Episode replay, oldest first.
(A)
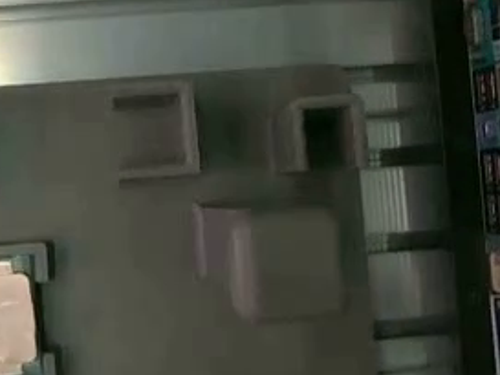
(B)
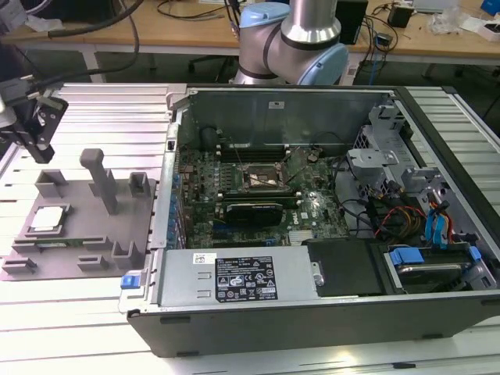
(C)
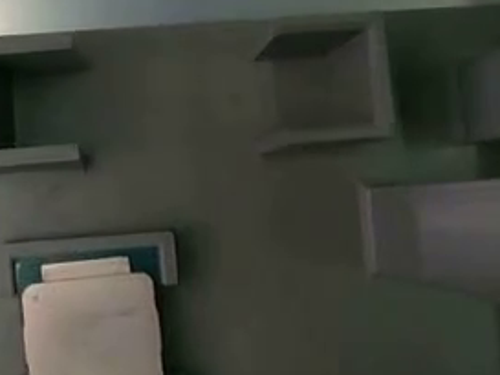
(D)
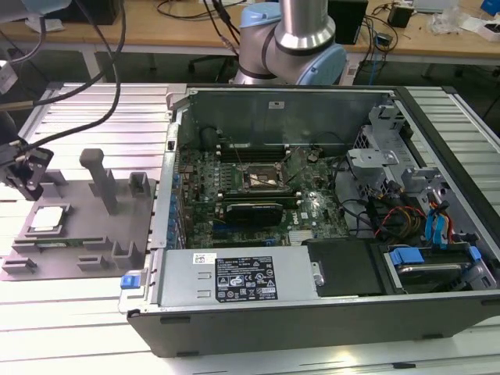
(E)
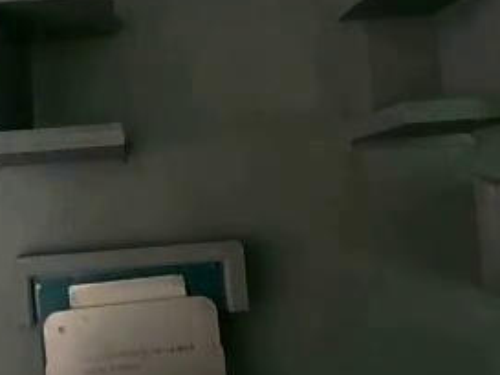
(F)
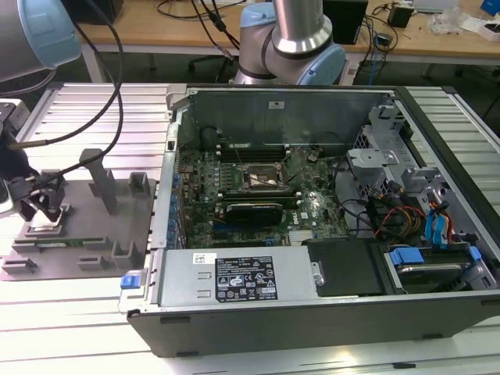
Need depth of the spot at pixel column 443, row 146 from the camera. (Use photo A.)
13.4 in

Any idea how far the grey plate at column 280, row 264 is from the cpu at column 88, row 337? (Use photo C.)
2.8 in

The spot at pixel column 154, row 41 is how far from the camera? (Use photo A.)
13.0 in

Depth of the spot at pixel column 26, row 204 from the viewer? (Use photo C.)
9.4 in

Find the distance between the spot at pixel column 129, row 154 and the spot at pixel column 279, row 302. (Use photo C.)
2.9 in

